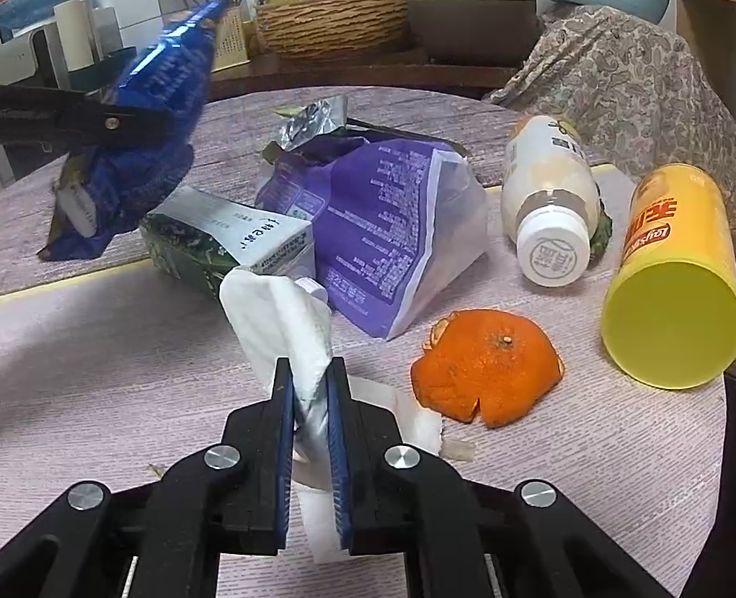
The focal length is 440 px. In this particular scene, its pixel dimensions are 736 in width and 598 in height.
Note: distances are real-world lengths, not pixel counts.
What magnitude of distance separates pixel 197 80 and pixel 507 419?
0.206 meters

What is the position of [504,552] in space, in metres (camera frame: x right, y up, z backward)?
(0.026, -0.047, -0.070)

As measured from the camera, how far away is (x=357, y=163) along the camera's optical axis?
0.233 metres

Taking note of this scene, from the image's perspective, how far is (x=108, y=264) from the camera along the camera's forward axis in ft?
0.946

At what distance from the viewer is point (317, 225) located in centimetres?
24.6

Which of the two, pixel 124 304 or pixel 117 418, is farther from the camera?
pixel 124 304

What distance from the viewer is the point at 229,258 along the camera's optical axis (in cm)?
19.8

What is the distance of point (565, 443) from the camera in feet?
0.536

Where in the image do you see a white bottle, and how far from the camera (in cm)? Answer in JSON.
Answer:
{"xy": [550, 205], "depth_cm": 20.9}

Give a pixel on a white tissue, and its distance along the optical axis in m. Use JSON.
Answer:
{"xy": [287, 313], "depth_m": 0.120}

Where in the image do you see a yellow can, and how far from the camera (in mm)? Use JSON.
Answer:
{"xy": [676, 284], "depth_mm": 146}

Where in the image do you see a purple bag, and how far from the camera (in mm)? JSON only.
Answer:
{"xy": [380, 220], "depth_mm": 225}

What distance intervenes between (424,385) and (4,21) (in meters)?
1.237

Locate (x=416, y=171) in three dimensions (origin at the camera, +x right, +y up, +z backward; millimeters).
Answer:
(23, 57, -196)

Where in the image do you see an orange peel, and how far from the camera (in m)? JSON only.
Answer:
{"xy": [489, 367], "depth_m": 0.170}

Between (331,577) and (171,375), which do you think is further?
(171,375)

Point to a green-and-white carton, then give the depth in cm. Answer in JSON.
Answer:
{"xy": [229, 245], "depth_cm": 20.2}

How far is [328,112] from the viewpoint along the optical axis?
0.758 feet

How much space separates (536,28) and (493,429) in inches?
29.65

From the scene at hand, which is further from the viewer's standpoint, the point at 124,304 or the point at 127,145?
the point at 124,304

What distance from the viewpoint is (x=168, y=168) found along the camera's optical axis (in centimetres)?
19.2

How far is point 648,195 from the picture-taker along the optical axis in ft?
0.649

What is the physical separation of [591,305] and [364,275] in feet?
0.409
